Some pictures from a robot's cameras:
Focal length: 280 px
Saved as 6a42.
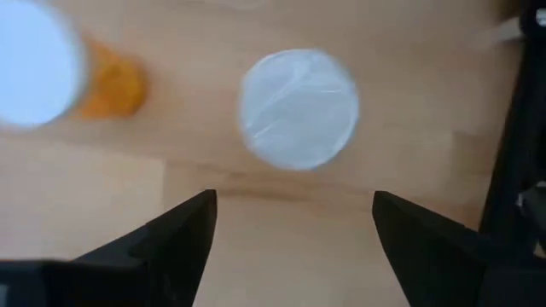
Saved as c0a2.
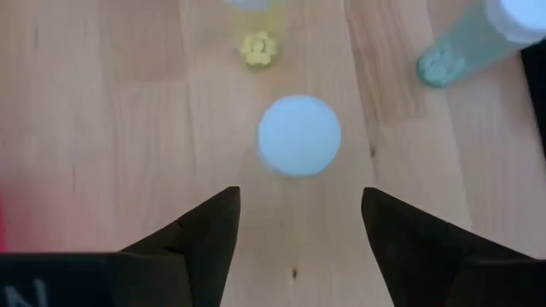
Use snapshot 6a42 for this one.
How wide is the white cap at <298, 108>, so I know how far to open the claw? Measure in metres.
Approximately 0.044m.

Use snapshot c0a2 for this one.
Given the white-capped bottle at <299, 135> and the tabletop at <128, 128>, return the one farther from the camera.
The farther one is the tabletop.

